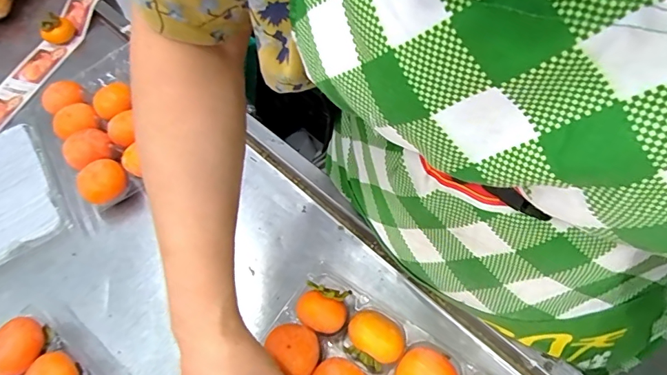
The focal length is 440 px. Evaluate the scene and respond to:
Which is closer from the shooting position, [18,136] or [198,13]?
[198,13]

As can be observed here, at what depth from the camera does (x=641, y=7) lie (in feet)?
0.410

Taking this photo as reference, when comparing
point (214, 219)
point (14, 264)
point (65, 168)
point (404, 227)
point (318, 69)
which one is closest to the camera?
point (318, 69)

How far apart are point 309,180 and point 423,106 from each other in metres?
0.328

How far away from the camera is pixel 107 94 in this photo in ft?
1.814

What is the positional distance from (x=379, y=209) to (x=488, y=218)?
0.108 meters

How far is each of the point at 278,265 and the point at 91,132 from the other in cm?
27.8

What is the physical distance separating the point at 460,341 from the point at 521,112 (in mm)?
309

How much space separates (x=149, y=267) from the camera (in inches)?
19.04

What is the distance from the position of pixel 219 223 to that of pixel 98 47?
550mm

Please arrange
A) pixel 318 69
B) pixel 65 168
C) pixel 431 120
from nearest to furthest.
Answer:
pixel 431 120, pixel 318 69, pixel 65 168

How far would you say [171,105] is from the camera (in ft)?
0.943

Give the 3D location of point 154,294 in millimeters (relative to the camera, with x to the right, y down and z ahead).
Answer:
(-184, 109, 469)

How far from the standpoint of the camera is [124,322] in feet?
1.498

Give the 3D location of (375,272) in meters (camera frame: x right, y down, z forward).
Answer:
(0.044, 0.085, 0.458)

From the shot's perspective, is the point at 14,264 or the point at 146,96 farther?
the point at 14,264

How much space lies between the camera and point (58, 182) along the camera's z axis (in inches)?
20.92

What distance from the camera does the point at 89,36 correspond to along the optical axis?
68.6cm

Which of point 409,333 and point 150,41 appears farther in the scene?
point 409,333

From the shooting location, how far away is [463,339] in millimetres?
422

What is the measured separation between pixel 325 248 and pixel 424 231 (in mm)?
183

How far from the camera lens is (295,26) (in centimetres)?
23.0

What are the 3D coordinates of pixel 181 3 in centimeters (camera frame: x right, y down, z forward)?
(-9.1, -11.1, 25.9)
